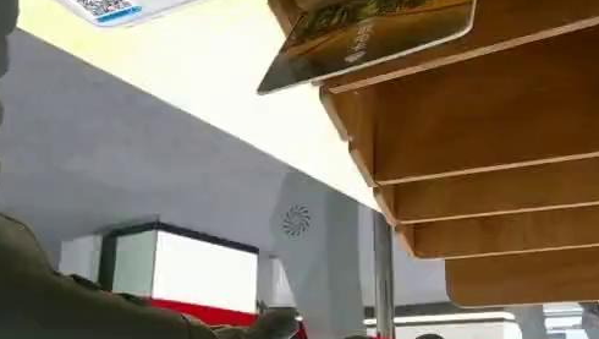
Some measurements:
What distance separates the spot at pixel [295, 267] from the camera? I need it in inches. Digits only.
58.4
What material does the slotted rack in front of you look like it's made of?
Wood
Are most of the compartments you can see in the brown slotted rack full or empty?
Most of the rack's visible compartments look empty.
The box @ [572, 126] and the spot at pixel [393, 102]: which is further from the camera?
spot at pixel [393, 102]
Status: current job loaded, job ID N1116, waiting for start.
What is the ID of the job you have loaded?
N1116
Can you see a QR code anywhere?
Yes, there is a QR code in view.
